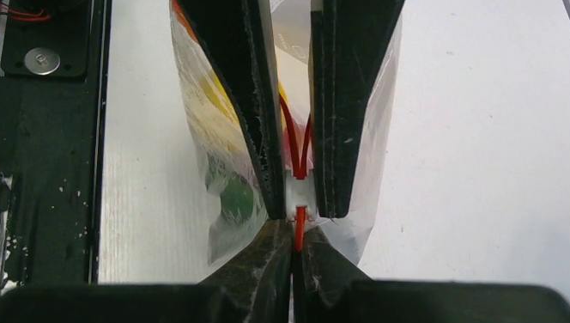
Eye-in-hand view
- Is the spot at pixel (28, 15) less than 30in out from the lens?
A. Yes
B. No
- A
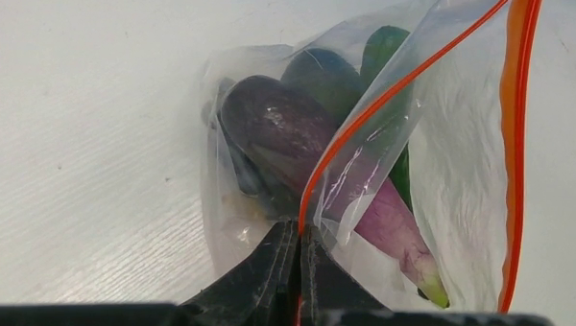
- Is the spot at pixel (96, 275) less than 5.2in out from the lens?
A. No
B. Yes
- A
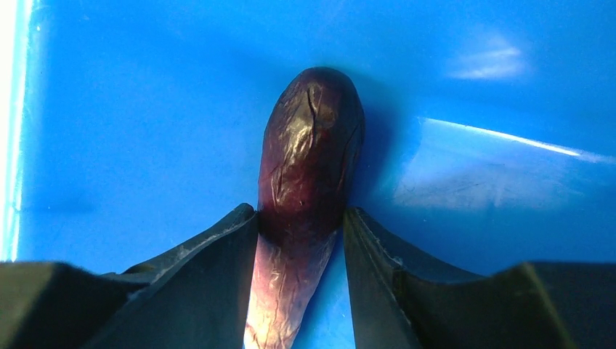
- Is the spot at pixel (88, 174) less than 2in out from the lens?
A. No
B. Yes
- A
